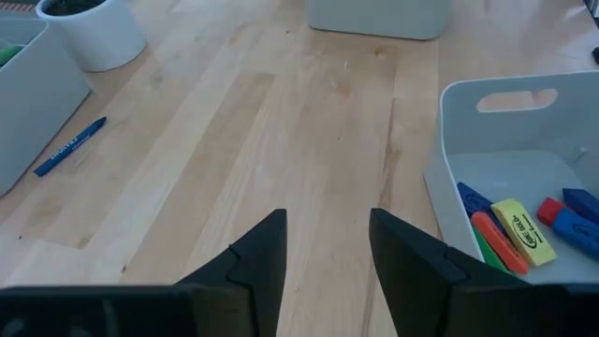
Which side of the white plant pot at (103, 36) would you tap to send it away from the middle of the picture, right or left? right
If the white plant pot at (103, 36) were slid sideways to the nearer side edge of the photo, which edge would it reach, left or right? left
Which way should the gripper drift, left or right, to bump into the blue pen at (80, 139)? left
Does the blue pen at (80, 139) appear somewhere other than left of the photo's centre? no
